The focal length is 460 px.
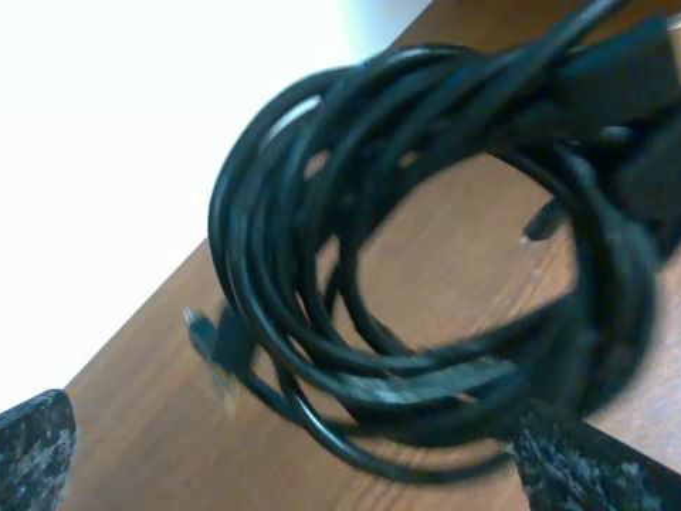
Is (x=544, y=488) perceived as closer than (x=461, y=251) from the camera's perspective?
Yes

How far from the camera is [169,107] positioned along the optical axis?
1.809ft

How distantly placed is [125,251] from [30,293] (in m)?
0.119

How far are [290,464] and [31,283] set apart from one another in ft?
1.162

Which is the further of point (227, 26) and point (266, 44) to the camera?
point (266, 44)

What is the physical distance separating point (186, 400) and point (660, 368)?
0.467 metres

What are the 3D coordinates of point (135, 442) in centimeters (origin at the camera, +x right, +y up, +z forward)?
(-23.3, -21.2, 50.3)

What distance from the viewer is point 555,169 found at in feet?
0.400

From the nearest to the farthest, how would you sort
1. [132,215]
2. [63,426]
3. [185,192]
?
[63,426] < [132,215] < [185,192]

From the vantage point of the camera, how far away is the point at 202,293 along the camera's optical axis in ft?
1.991

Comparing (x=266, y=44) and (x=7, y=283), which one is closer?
(x=7, y=283)

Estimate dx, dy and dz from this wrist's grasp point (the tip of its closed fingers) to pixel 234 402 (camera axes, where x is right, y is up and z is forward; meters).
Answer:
(-0.108, -0.128, 0.404)

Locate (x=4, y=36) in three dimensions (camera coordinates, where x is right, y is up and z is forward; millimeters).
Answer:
(-312, 204, 401)

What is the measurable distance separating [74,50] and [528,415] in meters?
0.529

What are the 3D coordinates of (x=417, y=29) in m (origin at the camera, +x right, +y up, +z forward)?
(0.137, 0.407, 0.838)

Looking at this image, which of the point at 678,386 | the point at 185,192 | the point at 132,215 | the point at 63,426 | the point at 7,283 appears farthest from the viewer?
the point at 185,192

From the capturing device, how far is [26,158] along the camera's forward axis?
0.450 meters

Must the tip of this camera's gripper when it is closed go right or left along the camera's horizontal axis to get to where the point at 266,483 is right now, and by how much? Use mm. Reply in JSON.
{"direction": "left", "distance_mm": 64}

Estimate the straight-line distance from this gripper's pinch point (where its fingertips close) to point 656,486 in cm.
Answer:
5.9

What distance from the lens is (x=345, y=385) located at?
0.501 feet

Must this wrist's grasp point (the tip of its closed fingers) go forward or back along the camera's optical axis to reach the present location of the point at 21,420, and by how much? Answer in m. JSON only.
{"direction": "back", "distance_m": 0.022}

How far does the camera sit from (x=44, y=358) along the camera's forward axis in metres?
0.542

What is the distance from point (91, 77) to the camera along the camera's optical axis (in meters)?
0.471

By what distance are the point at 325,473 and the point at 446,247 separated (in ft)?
0.908

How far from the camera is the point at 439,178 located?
61.2 cm

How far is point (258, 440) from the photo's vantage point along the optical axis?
0.466 metres

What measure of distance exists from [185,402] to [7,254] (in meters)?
0.253
